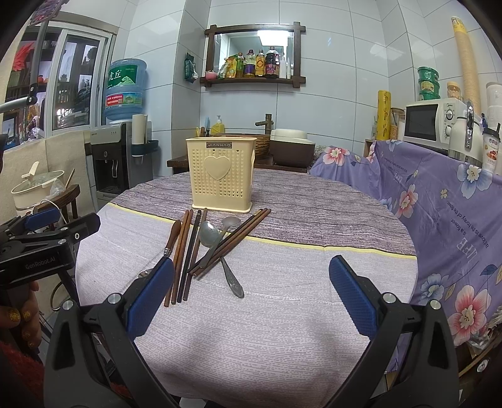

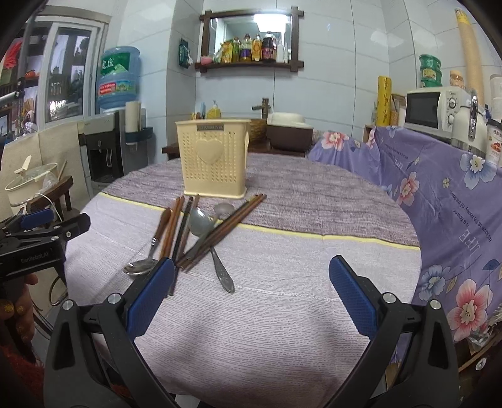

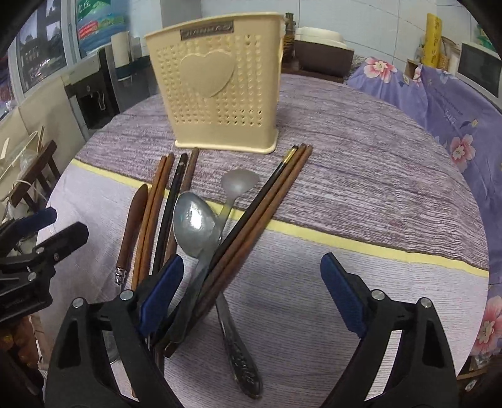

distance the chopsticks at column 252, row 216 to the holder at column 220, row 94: 0.125 m
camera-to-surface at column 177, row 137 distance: 0.229 m
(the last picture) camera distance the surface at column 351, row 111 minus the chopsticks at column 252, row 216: 0.160 m
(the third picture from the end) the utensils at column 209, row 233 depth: 0.298 m
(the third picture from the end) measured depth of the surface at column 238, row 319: 0.170 m
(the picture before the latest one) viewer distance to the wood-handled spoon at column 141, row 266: 0.188 m
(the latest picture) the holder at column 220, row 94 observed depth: 0.171 m
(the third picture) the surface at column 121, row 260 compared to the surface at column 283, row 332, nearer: The surface at column 283, row 332
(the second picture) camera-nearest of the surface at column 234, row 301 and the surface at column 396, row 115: The surface at column 234, row 301
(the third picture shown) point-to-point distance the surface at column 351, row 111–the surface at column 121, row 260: 0.423 m
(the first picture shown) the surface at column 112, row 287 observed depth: 0.184 m
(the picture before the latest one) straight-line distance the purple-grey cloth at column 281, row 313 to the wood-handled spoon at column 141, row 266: 0.162 m
